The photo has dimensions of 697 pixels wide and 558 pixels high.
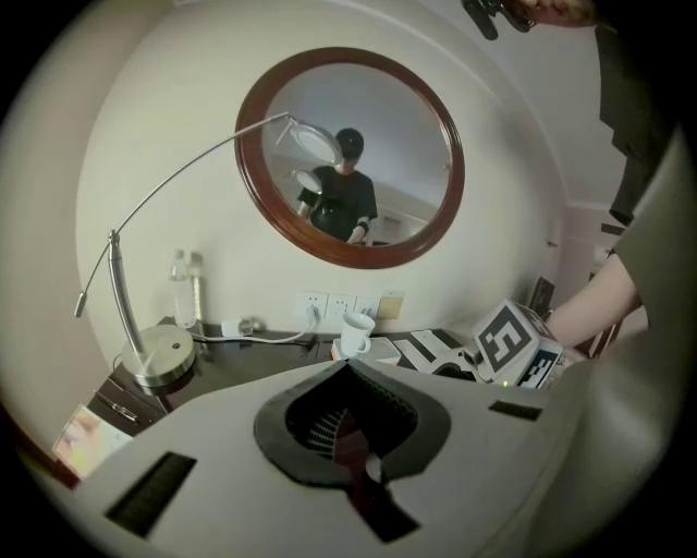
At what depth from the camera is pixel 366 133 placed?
1.321 feet

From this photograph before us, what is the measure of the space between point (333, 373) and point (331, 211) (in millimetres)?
423

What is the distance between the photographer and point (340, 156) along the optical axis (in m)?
0.27

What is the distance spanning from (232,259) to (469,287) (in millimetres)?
1018

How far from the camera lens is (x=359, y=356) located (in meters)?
0.40

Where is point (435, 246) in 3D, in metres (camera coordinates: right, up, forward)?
(0.355, 0.118, 0.592)

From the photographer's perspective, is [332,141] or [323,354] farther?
[323,354]

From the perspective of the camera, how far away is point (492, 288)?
0.82 meters

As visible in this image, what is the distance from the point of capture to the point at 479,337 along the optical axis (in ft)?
0.51

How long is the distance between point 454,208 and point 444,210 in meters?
0.06

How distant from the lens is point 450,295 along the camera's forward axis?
0.69 metres

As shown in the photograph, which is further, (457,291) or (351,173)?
(457,291)

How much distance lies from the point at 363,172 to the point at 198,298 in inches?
24.14

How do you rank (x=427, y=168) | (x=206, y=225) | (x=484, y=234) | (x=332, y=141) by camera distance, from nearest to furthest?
1. (x=332, y=141)
2. (x=206, y=225)
3. (x=427, y=168)
4. (x=484, y=234)

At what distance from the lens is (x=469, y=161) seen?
53.8 centimetres

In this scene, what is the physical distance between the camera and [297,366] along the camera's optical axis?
374 millimetres

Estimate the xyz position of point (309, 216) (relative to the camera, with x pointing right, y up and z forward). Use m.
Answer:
(-0.092, 0.163, 0.424)
